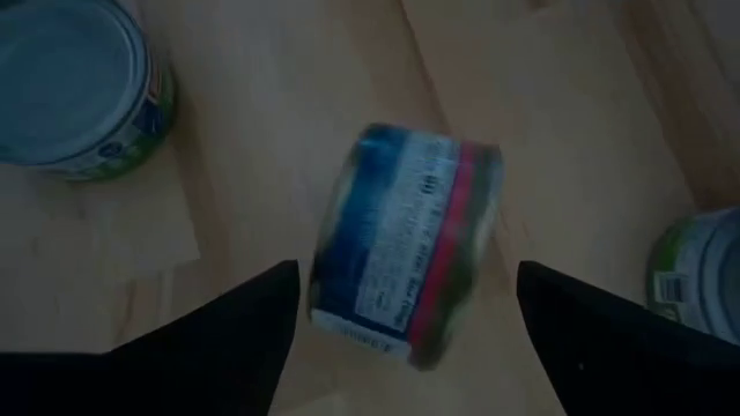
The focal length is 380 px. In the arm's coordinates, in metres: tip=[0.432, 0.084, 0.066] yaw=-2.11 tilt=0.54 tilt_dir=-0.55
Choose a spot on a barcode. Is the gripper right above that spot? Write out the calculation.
Barcode: at (672, 282)
Spot straight below the gripper: (409, 274)
Offset right in the image ≈ 0.123 m
Offset up in the image ≈ -0.003 m
Image right, in the arm's axes = (cos(yaw), sin(yaw)) = (cos(-2.11), sin(-2.11)) = (-0.513, -0.858)
Image up, in the arm's axes = (-sin(yaw), cos(yaw)) = (0.858, -0.513)
Move = offset right · image right + offset up · image up = 0.123 · (-0.513, -0.858) + (-0.003) · (0.858, -0.513) = (-0.066, -0.104) m
Goal = tip + move = (0.432, 0.084) + (-0.066, -0.104) = (0.366, -0.020) m
Distance to move = √((-0.066)² + (-0.104)²) = 0.123 m
Lined up (within 0.02 m)? 0.123 ≥ 0.02, so no
